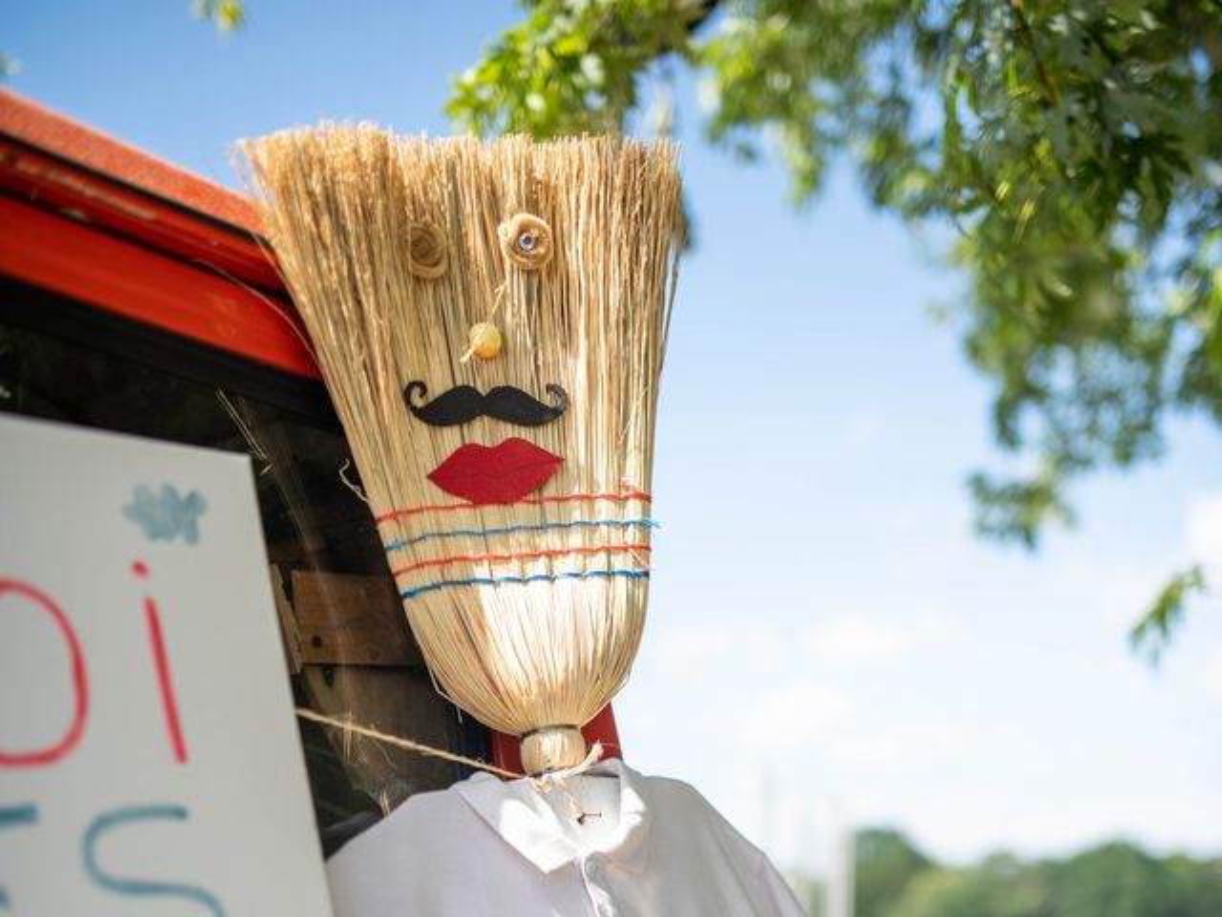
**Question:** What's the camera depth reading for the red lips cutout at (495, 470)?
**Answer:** That's 1.53 m.

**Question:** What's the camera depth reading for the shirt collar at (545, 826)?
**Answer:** That's 1.47 m.

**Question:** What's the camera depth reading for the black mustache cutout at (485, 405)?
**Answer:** That's 1.54 m.

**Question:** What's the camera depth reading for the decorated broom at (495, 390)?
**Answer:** That's 1.55 m.

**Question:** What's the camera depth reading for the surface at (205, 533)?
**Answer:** That's 1.33 m.

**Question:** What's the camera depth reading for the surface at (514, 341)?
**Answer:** That's 1.57 m.

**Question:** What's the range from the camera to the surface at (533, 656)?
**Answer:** 1.50 m from the camera.

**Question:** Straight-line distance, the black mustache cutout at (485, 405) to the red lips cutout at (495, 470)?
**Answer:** approx 0.04 m

